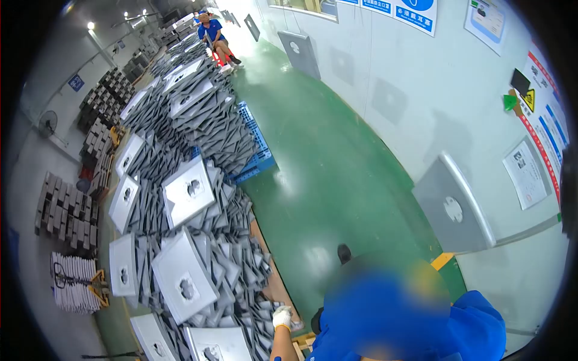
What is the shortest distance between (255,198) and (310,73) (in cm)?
111.7

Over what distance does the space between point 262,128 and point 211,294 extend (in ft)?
5.587

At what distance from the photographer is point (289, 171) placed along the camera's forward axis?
165.3 centimetres

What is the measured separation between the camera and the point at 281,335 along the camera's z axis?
1.597 feet

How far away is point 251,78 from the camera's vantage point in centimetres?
217.3

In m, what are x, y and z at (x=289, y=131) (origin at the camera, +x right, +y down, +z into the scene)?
(-0.005, -0.599, 1.785)

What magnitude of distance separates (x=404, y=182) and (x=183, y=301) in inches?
67.90

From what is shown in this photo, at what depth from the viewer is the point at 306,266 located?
126.4cm

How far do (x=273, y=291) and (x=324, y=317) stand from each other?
0.599 m

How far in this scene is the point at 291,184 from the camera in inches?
64.00

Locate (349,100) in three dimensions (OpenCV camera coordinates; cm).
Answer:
(61.1, -92.7, 167.3)

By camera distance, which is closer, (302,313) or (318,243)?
(302,313)

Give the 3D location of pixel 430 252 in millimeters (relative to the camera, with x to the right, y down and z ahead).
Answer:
(1103, 483, 1089)

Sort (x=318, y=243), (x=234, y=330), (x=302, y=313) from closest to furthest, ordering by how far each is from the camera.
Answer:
(x=234, y=330) < (x=302, y=313) < (x=318, y=243)

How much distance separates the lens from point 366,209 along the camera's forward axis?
4.604 ft

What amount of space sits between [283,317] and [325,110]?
1751 mm

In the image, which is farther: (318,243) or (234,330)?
(318,243)

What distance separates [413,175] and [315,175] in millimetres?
837

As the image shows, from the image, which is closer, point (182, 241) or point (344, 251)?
point (182, 241)

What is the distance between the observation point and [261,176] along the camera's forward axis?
1.684 m

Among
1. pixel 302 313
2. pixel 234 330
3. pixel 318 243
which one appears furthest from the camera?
pixel 318 243

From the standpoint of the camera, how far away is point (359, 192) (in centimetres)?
147.8

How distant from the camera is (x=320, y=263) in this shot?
1.231m
